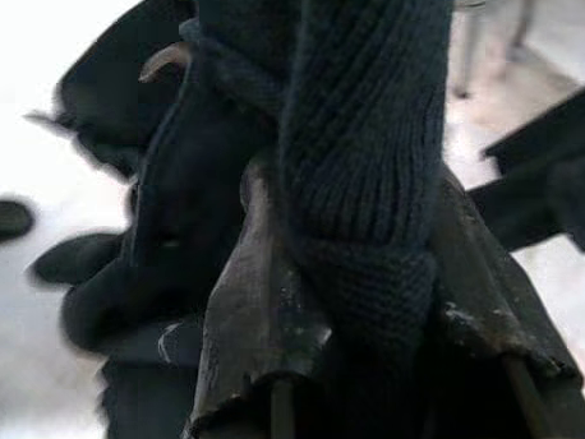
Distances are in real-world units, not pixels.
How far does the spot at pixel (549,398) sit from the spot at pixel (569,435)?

6 mm

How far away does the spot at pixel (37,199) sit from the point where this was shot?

787 mm

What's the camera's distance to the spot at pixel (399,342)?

60 mm

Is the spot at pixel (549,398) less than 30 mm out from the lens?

no

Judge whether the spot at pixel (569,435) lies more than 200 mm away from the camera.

no

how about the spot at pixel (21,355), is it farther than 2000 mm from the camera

no

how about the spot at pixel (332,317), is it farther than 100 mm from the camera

no

